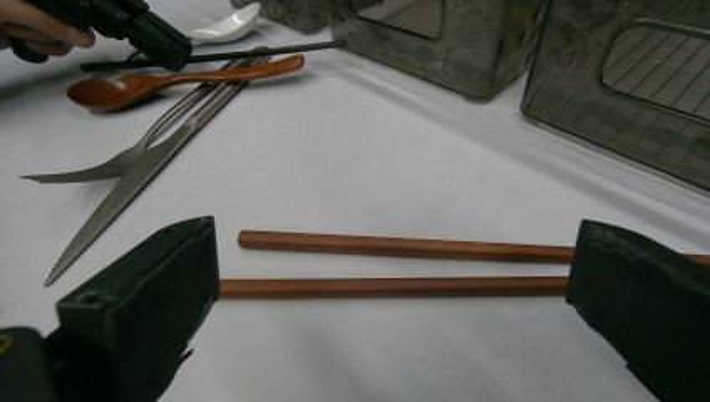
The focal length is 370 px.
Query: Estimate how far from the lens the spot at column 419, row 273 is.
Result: 15.1 cm, roughly.
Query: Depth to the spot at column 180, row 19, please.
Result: 40.1 cm from the camera.
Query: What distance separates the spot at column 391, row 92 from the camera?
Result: It's about 24.4 cm away.
